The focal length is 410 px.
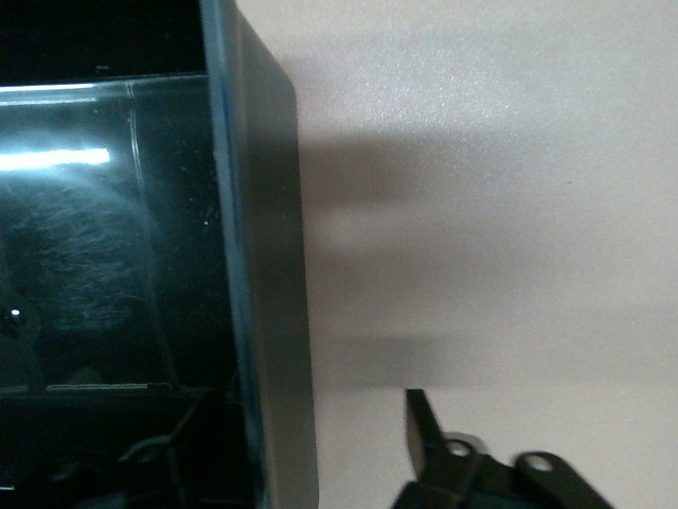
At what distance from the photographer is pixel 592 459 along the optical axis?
19.1 centimetres

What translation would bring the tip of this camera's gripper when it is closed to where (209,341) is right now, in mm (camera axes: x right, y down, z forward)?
(-49, -21, 22)

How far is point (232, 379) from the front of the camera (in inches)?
6.83

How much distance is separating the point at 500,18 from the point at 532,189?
63 millimetres

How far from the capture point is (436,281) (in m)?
0.175

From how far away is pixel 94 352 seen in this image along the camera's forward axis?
19.2 centimetres

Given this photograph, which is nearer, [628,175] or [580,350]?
[628,175]

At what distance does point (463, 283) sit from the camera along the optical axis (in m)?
0.174

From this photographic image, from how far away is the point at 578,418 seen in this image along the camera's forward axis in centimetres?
18.6

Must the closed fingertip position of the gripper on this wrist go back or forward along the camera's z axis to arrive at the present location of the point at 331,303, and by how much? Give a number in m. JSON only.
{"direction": "forward", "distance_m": 0.022}

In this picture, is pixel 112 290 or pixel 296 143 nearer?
pixel 296 143

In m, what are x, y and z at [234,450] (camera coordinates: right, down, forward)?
(-0.048, 0.087, 0.182)

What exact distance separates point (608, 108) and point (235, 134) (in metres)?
0.142

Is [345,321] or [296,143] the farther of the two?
[345,321]

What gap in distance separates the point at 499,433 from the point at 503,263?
8.4 centimetres

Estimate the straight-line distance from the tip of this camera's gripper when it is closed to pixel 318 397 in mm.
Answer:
37

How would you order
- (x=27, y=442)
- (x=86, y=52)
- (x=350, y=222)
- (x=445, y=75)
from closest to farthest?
(x=86, y=52) → (x=445, y=75) → (x=350, y=222) → (x=27, y=442)

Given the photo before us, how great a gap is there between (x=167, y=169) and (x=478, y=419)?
17.7cm

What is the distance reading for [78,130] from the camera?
0.164m

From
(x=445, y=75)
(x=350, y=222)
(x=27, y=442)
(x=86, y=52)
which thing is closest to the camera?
(x=86, y=52)

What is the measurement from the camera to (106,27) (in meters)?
0.121

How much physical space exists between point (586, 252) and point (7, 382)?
0.896 feet

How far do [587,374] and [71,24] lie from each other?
0.232m

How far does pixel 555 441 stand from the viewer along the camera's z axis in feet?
0.626

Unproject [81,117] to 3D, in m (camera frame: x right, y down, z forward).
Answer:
(-0.104, -0.056, 0.162)

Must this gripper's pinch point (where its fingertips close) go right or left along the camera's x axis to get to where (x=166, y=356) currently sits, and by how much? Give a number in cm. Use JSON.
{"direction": "left", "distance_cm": 7.0}

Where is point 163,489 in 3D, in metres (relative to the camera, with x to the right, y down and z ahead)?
(-0.040, 0.052, 0.091)
